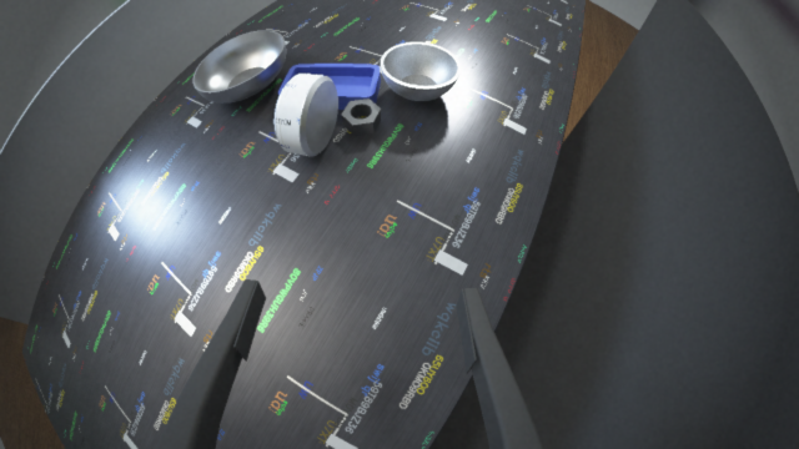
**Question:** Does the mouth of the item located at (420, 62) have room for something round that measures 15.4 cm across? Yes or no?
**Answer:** no

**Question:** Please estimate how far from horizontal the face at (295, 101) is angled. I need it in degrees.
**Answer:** 25

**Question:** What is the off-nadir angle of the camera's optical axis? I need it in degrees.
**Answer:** 22

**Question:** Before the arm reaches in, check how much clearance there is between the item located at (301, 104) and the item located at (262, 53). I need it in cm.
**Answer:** 7.5

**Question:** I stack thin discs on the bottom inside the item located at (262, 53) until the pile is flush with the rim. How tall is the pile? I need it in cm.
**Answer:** 4.7

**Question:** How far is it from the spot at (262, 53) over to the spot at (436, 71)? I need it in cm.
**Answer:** 27.0

